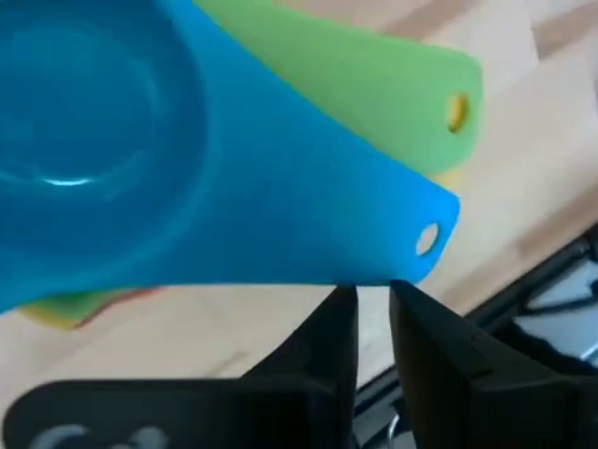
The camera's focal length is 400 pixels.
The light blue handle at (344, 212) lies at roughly 0.107 m from the camera.
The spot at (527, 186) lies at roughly 0.200 m from the camera.
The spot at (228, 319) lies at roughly 0.184 m from the camera.
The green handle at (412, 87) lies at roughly 0.106 m from the camera.
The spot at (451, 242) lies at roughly 0.202 m from the camera.
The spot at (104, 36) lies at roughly 0.098 m from the camera.
